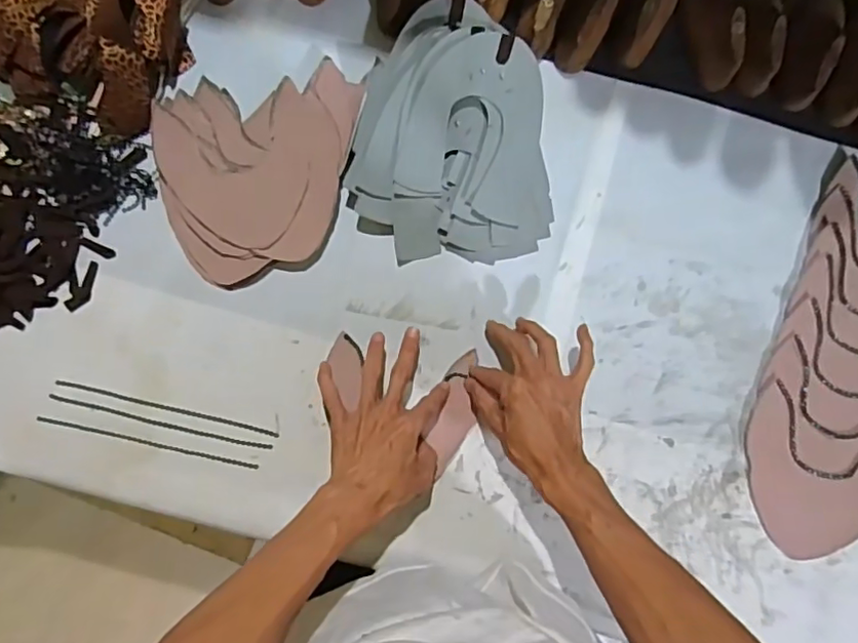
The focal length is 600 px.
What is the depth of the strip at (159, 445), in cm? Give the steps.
Edges: (37, 417), (258, 467)
Physical size ≈ 23.7 cm
Apparent size = √((258 - 37)² + (467 - 417)²) = 227 px
Depth = focal length × physical size / apparent size = 600 × 23.7 / 227 = 62.6 cm
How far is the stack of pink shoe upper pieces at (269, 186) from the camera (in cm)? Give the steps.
Edges: (210, 81), (211, 284)
Physical size ≈ 21.5 cm
Apparent size = √((211 - 210)² + (284 - 81)²) = 203 px
Depth = focal length × physical size / apparent size = 600 × 21.5 / 203 = 63.5 cm
